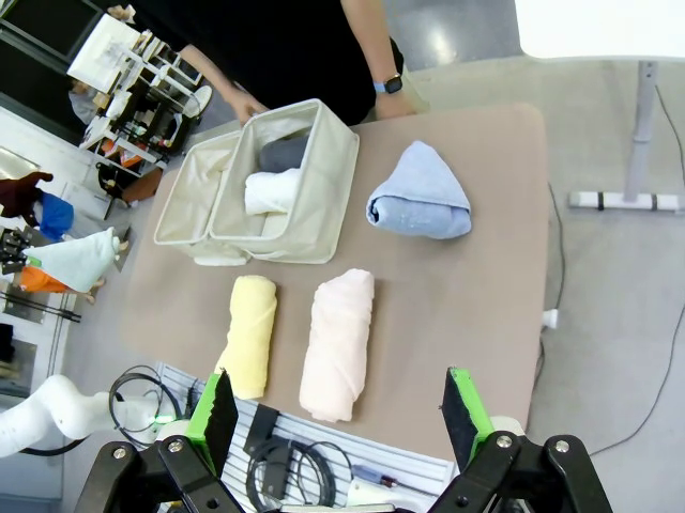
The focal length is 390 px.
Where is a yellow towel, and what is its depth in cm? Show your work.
Location: (243, 358)
Edges: (238, 396), (254, 276)
Size in the image = sqrt((254 - 238)^2 + (396 - 276)^2) = 121 px
Physical size: about 23.0 cm
Distance from the camera = focal length * physical size / size in the image = 390 * 23.0 / 121 = 74.1 cm
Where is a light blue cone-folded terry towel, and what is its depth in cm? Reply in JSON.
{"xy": [422, 200], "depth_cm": 50.9}
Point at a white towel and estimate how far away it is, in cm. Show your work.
Location: (334, 374)
Edges: (327, 421), (349, 270)
Size in the image = sqrt((349 - 327)^2 + (421 - 270)^2) = 153 px
Physical size: about 23.6 cm
Distance from the camera = focal length * physical size / size in the image = 390 * 23.6 / 153 = 60.2 cm
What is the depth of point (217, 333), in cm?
83.4
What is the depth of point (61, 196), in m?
3.689
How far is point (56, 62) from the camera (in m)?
3.081
